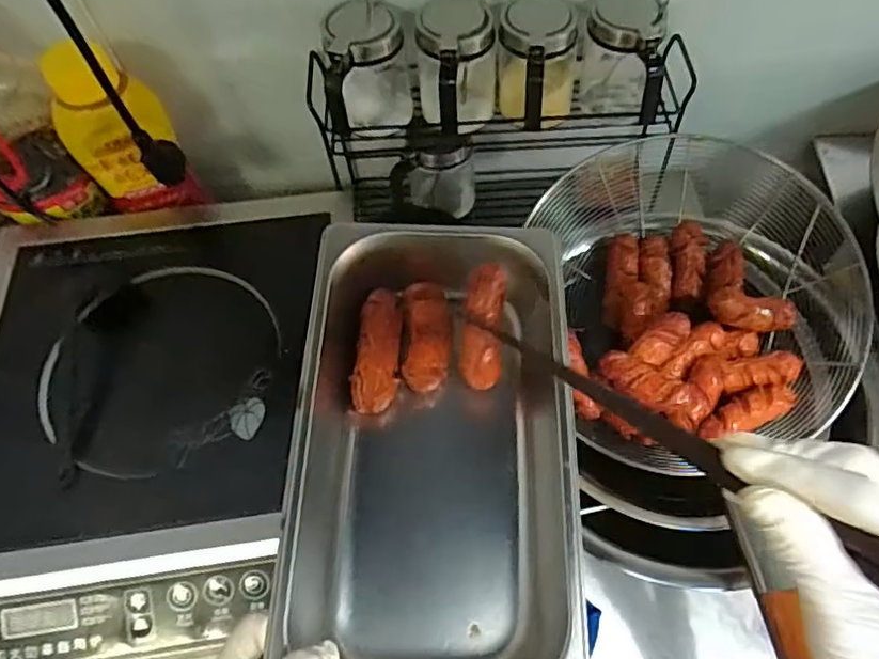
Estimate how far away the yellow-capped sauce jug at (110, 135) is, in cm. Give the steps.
Edges: (68, 40), (142, 211)
True span ≈ 18.7 cm
Span in the image = √((142 − 68)² + (211 − 40)²) = 186 px
Focal length ≈ 640 px
Distance = focal length × true span ÷ span in the image = 640 × 18.7 ÷ 186 = 64.3 cm
